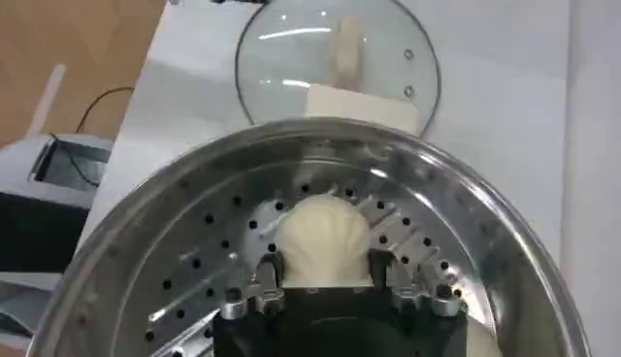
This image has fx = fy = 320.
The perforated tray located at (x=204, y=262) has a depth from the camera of 23cm.
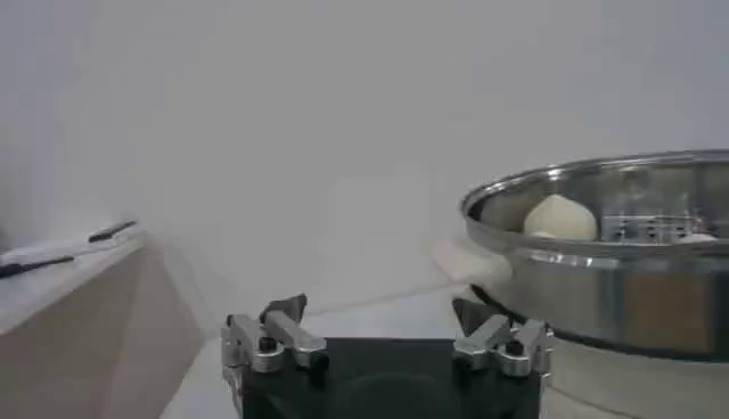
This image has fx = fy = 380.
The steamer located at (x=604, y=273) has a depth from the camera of 23cm.
